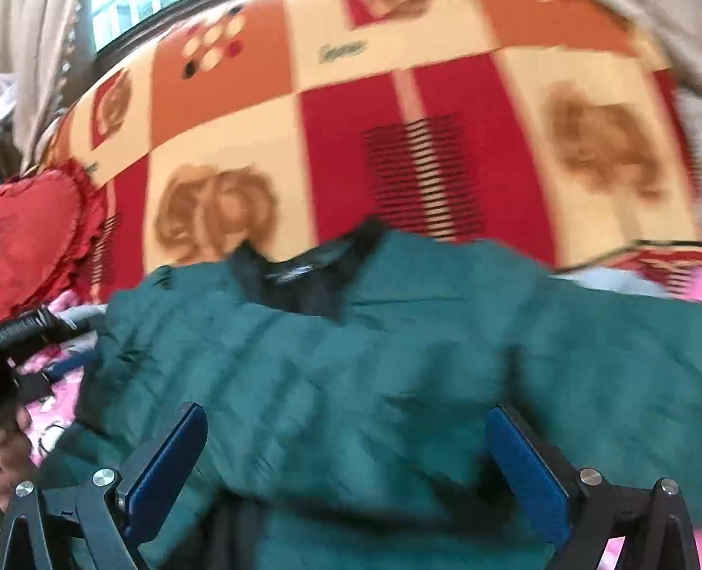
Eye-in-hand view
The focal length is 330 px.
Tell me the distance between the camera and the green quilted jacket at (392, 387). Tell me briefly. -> Roughly 19.6 centimetres from the viewpoint.
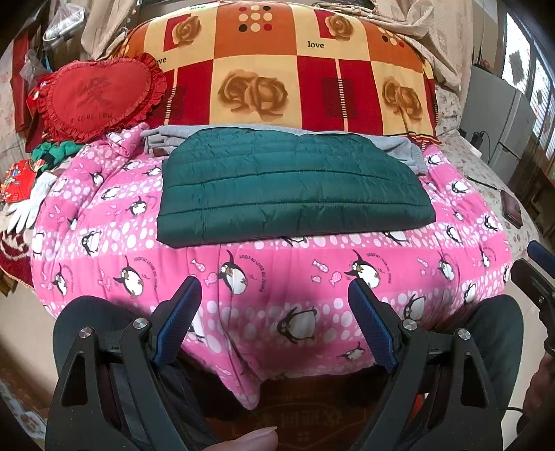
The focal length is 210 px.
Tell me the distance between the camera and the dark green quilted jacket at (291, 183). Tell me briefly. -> Roughly 27.0 centimetres from the viewpoint.
